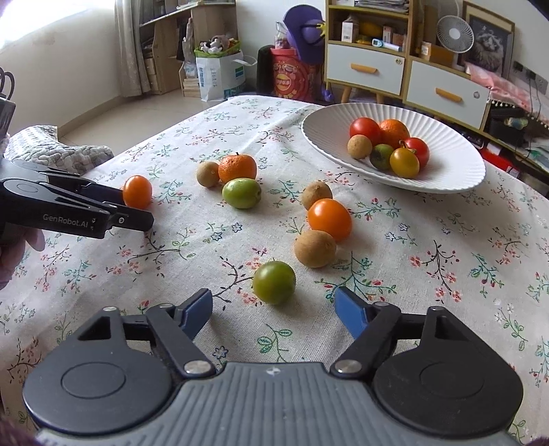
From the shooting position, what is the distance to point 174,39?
5.147ft

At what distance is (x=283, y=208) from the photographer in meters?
0.227

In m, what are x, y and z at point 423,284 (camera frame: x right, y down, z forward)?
(0.112, 0.038, 0.162)

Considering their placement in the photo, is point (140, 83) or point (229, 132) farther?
point (140, 83)

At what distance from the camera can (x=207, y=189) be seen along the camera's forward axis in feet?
0.818

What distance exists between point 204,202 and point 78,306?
0.497ft

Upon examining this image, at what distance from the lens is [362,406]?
1.66 inches

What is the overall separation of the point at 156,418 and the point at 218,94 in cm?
171.5

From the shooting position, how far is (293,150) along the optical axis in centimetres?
29.9

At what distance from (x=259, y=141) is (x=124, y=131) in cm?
146.5

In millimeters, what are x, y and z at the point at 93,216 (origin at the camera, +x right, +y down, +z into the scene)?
(-122, -11, 143)

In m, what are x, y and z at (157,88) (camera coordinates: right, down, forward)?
(-0.982, -1.233, 1.767)

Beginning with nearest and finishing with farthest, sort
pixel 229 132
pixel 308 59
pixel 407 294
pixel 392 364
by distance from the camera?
pixel 392 364 < pixel 407 294 < pixel 229 132 < pixel 308 59

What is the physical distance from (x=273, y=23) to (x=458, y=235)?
1640mm

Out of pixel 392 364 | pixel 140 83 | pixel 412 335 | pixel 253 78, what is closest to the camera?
pixel 392 364

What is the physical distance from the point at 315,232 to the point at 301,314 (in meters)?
0.056

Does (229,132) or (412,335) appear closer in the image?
(412,335)

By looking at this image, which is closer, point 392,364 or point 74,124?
point 392,364

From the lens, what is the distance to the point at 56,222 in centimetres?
12.0

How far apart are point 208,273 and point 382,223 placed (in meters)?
0.146

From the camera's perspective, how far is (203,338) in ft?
0.478

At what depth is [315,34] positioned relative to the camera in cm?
95.6

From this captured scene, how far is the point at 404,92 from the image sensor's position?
878mm
